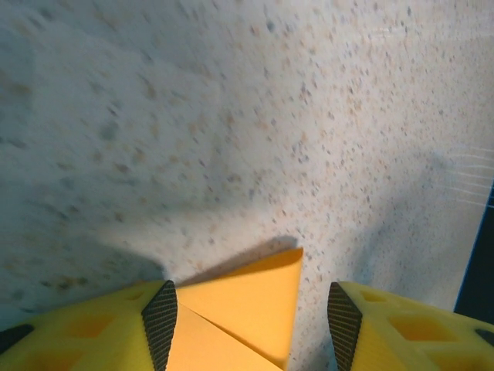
[INFO] the orange-yellow paper wedge at (x=248, y=308) from fingertips, gripper axes: left: 1 mm, then down: 25 mm, then forward: 17 mm
